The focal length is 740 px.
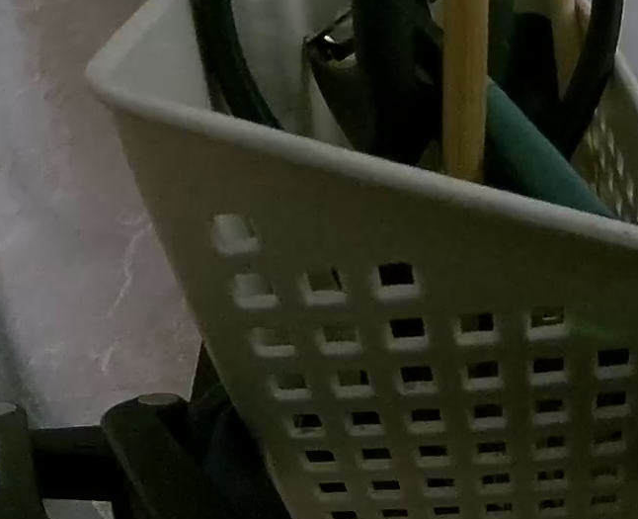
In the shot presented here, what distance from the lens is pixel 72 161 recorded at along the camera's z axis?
1.432 feet

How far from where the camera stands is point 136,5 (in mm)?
375

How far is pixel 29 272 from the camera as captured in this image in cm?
49.2

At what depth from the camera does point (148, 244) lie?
0.469 m

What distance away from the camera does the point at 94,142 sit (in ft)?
1.404

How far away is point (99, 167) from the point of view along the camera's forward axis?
0.437 meters

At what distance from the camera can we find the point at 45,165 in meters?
0.439

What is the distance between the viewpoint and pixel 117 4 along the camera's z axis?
375 mm

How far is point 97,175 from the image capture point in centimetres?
44.1
